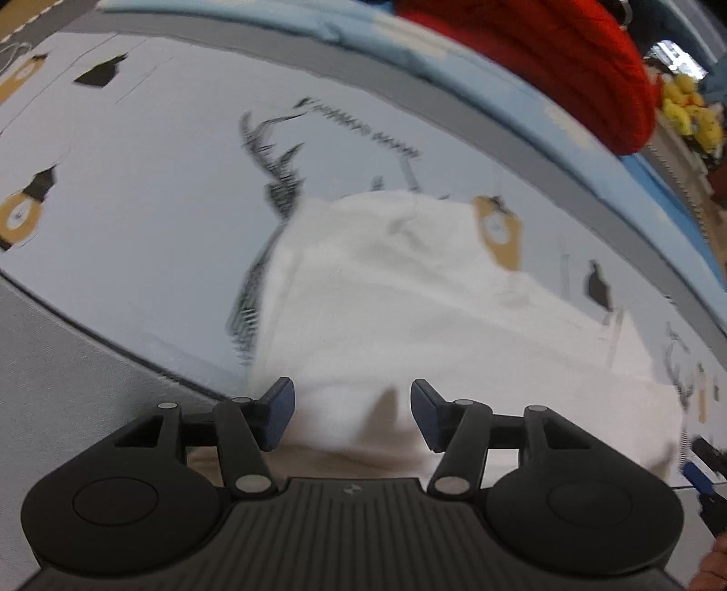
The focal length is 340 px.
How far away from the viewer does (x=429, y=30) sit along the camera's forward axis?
15.89 inches

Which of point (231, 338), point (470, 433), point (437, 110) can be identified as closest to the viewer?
point (470, 433)

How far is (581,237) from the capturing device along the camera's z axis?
35.6 cm

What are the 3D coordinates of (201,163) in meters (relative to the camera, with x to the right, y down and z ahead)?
(-0.118, -0.109, 0.226)

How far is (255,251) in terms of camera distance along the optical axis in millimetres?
216

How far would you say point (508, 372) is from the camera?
0.809ft

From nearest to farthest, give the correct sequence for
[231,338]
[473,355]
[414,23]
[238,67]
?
[231,338], [473,355], [238,67], [414,23]

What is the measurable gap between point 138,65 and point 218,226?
0.848 ft

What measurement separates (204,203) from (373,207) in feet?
0.391

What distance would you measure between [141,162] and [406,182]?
22.4 centimetres

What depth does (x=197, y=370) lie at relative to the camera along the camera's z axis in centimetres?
17.9

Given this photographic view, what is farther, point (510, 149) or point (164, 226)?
point (510, 149)

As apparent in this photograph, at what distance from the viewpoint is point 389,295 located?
0.766 ft

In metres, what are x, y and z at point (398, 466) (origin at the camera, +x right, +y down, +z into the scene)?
(0.027, 0.100, 0.192)

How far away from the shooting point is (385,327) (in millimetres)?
225

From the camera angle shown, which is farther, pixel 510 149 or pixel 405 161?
pixel 510 149

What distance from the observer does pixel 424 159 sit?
301 millimetres

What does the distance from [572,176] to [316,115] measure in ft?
1.279

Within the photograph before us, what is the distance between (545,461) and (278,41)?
0.462m

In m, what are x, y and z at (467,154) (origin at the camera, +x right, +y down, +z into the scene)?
(0.124, -0.163, 0.330)

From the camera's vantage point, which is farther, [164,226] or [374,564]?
[164,226]

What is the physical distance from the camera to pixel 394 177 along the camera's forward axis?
0.914 ft

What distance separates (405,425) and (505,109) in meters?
0.429
